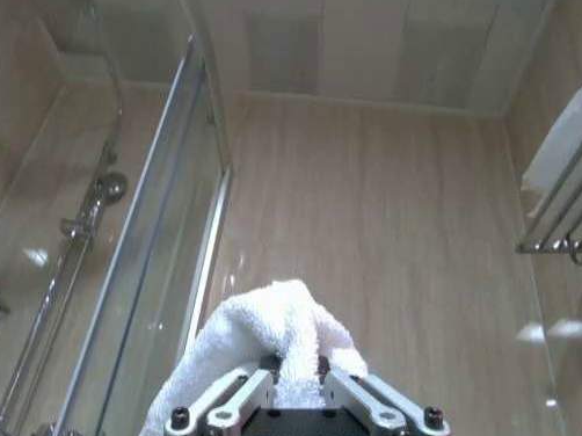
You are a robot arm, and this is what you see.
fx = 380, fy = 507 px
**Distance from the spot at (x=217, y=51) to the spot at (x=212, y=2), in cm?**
Roughly 15 cm

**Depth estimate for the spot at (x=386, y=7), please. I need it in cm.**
Roughly 139 cm

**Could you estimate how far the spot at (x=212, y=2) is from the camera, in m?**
Roughly 1.44 m

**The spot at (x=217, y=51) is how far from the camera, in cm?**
Roughly 155 cm

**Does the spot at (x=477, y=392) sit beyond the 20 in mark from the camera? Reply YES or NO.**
YES

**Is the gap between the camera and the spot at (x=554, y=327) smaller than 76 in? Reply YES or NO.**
YES

